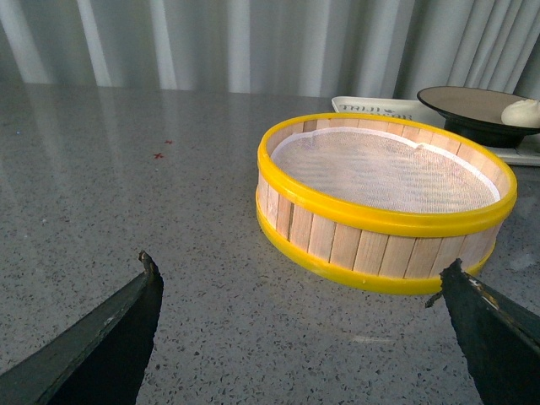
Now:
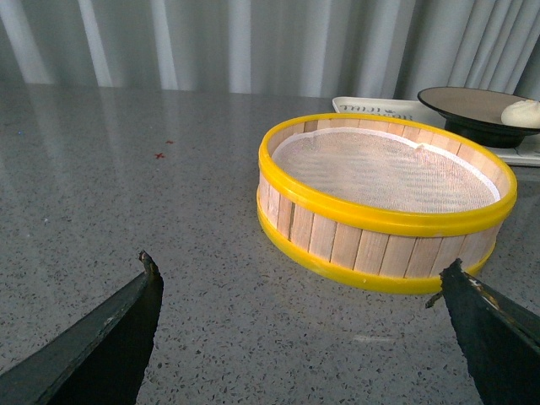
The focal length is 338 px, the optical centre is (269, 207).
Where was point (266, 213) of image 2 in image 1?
[265, 214]
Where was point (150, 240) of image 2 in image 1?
[149, 241]
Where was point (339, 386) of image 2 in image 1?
[338, 387]
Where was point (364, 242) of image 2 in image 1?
[363, 242]
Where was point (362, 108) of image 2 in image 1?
[361, 108]
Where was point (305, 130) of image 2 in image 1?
[304, 130]
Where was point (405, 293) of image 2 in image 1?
[404, 293]
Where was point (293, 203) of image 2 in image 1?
[292, 203]
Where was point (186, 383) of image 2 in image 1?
[185, 385]
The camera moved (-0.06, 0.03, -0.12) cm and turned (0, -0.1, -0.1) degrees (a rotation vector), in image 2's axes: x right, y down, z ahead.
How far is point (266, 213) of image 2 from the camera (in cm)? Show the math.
In image 1: (265, 214)
Lens distortion: small
With the camera's turn undone = (265, 214) rotated by (0, 0.1, 0.1) degrees = (266, 214)
Shift in y = 214 - 213 = 1 px, too small to triangulate
Depth by eye ≈ 29.0 cm
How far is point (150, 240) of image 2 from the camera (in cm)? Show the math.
In image 1: (149, 241)
Lens distortion: small
With the camera's turn undone = (149, 241) rotated by (0, 0.1, 0.1) degrees = (150, 241)
Shift in y = 241 - 240 = 1 px, too small to triangulate
Depth by eye ≈ 28.5 cm
